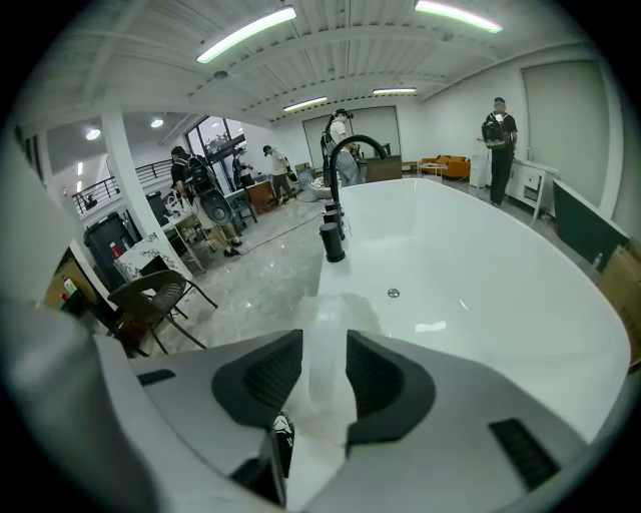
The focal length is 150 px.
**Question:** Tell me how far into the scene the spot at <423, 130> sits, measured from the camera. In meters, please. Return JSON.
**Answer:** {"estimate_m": 3.263}

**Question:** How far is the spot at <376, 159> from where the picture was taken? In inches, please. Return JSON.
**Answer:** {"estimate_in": 67.7}

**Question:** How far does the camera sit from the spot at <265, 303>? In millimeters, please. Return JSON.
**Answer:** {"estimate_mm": 1083}

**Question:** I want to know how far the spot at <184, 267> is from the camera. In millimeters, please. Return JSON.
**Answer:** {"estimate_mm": 1636}

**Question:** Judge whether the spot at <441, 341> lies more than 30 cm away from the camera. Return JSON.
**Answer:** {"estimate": true}

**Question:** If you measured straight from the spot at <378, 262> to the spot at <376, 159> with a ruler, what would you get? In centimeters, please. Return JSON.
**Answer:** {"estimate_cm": 151.4}

